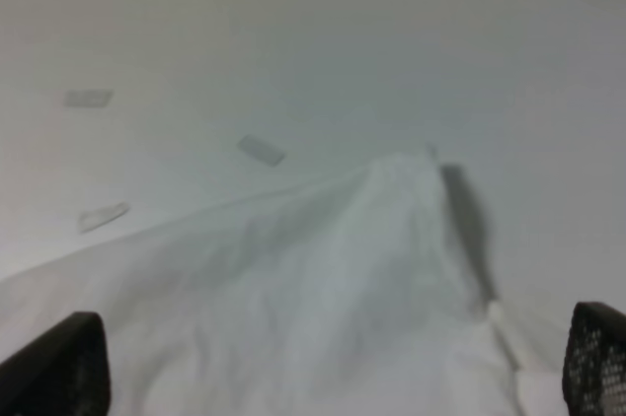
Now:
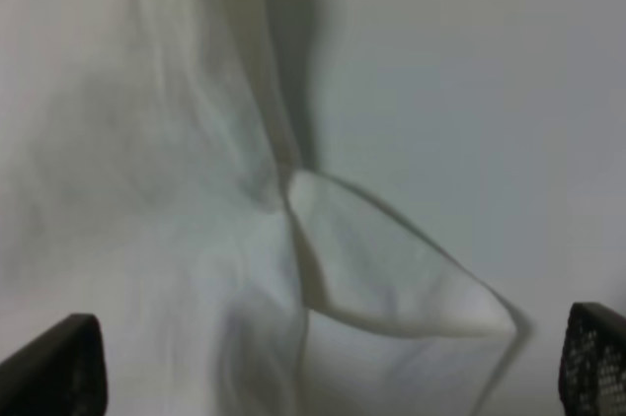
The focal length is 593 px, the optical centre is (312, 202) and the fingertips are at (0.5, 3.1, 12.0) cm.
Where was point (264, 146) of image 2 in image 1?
[473, 286]
